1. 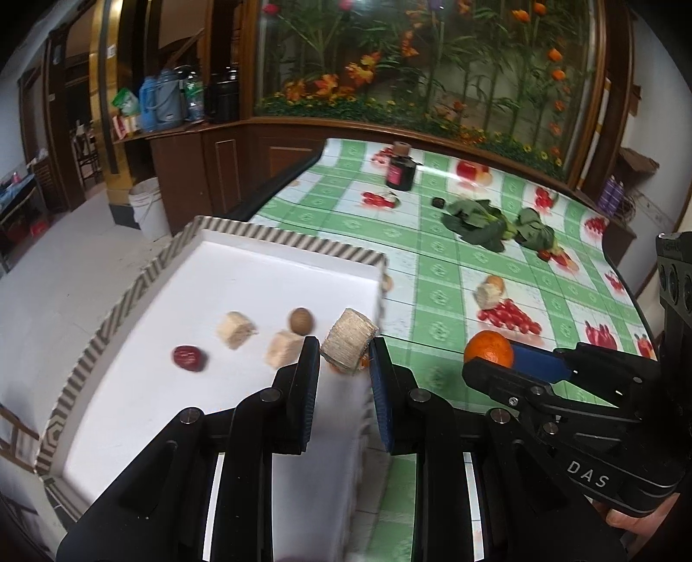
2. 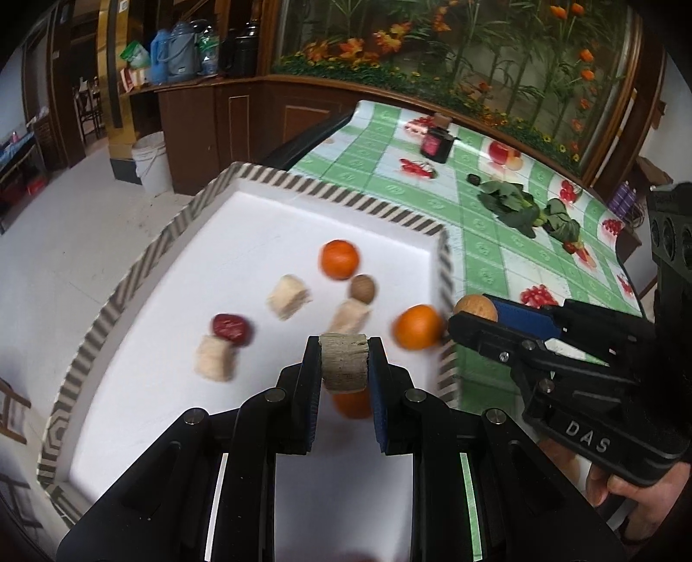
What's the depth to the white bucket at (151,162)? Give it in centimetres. 122.2
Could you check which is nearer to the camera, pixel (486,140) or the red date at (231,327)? red date at (231,327)
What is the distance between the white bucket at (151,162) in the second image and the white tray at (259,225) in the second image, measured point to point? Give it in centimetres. 164.7
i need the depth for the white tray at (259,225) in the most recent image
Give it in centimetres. 23.8
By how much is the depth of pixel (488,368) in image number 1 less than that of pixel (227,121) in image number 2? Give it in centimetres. 95.9
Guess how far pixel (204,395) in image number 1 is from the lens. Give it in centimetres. 17.1
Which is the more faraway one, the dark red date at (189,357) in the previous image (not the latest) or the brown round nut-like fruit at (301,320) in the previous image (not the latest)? brown round nut-like fruit
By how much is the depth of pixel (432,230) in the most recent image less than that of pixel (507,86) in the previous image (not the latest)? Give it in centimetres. 59.9
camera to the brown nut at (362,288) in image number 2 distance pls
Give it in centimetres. 19.6
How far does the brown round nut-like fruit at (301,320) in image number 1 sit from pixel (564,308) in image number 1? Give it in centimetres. 36.3
